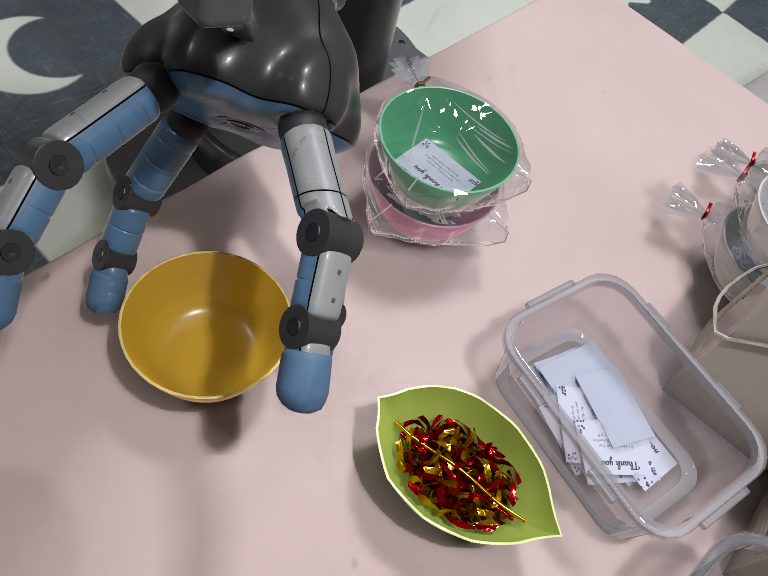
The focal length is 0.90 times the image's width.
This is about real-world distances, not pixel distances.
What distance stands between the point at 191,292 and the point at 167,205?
0.079 m

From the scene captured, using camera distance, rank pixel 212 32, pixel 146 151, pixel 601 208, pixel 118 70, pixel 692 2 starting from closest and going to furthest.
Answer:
1. pixel 212 32
2. pixel 146 151
3. pixel 601 208
4. pixel 118 70
5. pixel 692 2

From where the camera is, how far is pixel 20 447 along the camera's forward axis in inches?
13.25

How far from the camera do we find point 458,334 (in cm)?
42.2

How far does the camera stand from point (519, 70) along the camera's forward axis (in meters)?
0.574

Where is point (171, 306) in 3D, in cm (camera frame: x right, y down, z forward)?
(-11.5, 1.0, 37.7)

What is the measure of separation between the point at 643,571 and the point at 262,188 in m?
0.315

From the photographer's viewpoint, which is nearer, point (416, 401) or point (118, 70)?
point (416, 401)

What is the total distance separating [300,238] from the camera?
0.821ft

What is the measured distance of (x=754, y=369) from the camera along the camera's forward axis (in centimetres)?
37.5

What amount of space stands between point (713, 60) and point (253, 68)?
1.177 m

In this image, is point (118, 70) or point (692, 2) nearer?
point (118, 70)

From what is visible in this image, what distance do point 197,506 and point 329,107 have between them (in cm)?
20.1

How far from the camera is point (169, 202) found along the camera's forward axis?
1.419ft

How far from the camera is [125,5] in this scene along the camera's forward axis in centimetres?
98.6

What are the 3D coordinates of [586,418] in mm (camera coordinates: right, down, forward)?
(116, 75, 399)

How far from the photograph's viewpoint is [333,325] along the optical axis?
25.0cm

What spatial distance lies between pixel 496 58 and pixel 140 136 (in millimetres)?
445

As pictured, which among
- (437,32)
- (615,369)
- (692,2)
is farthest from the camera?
(692,2)

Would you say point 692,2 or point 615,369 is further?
point 692,2

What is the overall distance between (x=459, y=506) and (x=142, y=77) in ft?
0.777

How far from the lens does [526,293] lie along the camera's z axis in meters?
0.450

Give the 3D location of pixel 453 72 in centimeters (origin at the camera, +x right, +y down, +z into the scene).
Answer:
(5.5, -17.2, 55.6)
